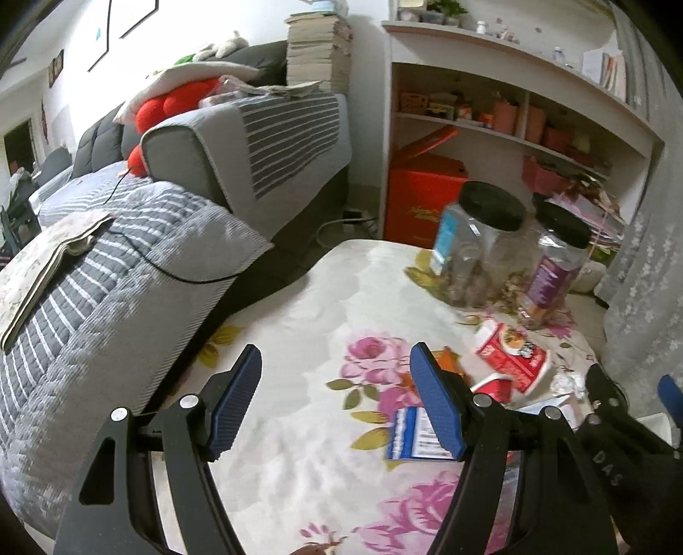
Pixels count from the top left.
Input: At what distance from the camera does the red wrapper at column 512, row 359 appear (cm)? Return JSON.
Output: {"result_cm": 23.9}
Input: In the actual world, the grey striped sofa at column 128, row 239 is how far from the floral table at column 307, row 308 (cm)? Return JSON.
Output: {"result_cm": 27.7}
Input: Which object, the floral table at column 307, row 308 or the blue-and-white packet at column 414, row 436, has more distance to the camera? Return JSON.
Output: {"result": "floral table"}
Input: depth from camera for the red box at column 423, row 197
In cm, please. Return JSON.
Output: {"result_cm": 78.0}
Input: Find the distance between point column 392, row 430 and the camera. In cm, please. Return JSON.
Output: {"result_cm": 23.0}
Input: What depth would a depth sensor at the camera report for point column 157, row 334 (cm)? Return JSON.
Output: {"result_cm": 24.9}
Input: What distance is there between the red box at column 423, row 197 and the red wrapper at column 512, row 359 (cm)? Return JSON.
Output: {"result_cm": 65.5}
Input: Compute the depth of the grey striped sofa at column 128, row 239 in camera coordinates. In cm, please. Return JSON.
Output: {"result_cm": 27.1}
